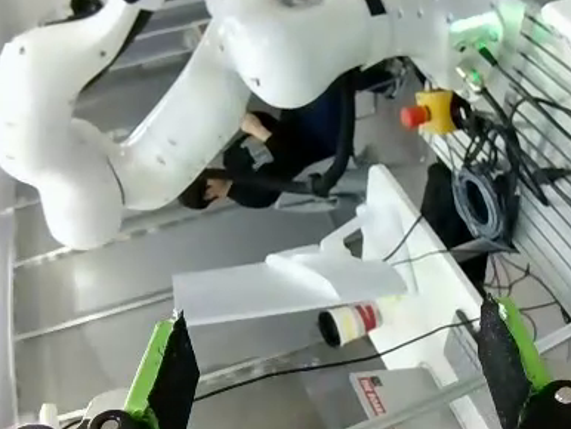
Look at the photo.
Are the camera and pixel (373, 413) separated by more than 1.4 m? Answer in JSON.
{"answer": false}
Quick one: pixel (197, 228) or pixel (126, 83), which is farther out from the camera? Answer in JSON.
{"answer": "pixel (126, 83)"}
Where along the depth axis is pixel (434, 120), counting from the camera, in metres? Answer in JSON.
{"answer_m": 0.90}
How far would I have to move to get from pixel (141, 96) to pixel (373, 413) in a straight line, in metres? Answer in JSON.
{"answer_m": 4.04}
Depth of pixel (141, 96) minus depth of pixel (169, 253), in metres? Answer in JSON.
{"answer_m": 1.15}
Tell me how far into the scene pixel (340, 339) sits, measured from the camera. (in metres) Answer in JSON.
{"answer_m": 1.18}
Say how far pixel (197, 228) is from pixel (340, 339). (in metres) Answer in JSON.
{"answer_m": 2.37}
